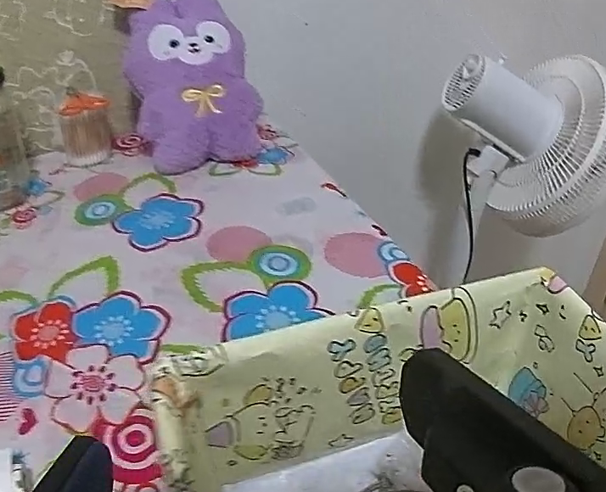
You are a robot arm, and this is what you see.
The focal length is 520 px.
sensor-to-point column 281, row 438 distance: 8.8 inches
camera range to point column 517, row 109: 25.3 inches
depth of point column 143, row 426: 10.8 inches
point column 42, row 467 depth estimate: 9.7 inches
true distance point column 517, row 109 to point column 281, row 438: 22.9 inches
